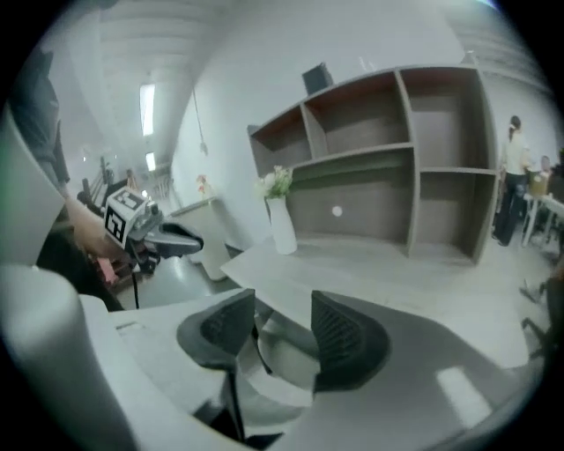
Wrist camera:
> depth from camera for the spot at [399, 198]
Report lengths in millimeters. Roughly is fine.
408 mm
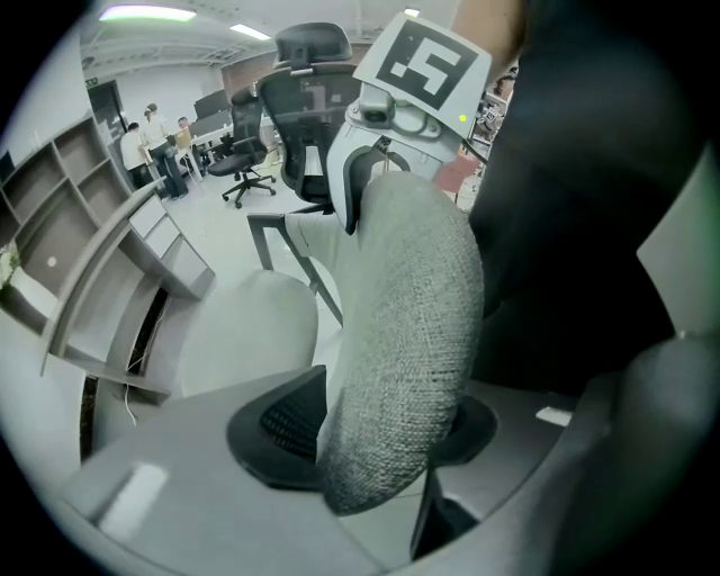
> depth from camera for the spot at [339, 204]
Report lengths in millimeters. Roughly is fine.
175 mm
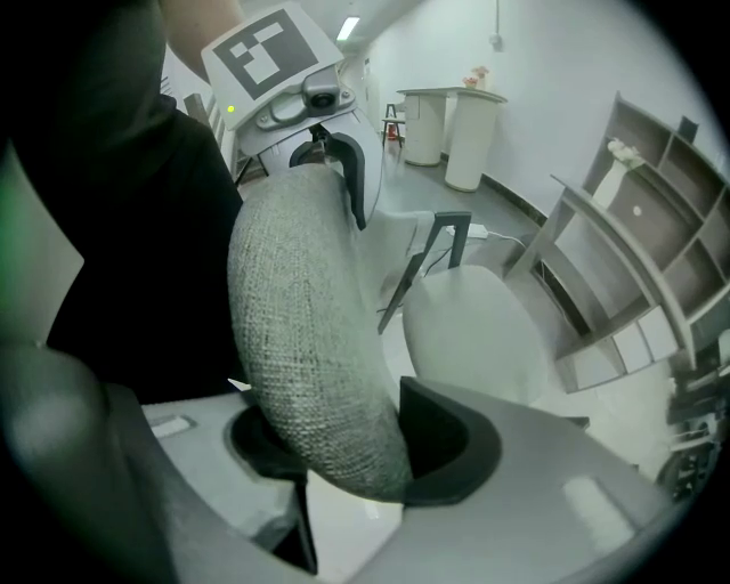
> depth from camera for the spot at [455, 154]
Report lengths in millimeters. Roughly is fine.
1053 mm
